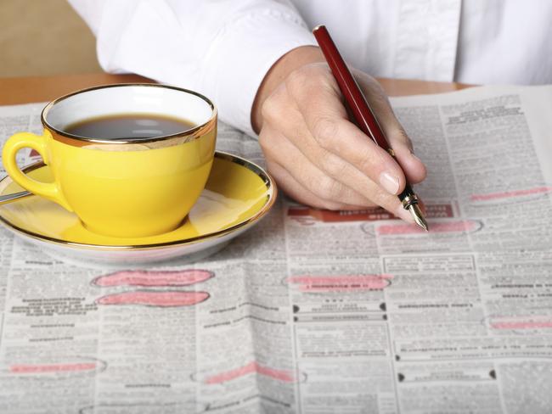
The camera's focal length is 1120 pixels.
- Teleop here, how wide is the red pen @ [363, 113] so I can set the jaws, in cm? Digits only.
= 1.2
- i need the depth for the red pen @ [363, 113]
[cm] Digits only.
= 64.8
- Looking at this picture, how long is the red pen @ [363, 113], in cm? Digits only.
= 13.5
